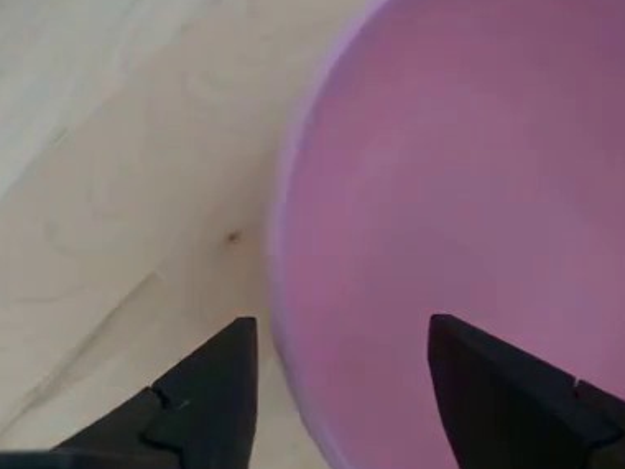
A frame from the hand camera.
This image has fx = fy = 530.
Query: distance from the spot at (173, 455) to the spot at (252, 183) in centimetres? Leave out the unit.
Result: 12.4
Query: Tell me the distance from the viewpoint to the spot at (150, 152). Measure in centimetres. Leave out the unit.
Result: 16.6
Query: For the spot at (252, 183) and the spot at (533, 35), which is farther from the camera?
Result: spot at (252, 183)
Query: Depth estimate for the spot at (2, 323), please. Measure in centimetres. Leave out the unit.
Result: 15.8
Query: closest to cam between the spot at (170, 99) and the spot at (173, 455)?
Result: spot at (173, 455)
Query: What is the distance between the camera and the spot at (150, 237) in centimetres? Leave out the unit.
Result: 16.6
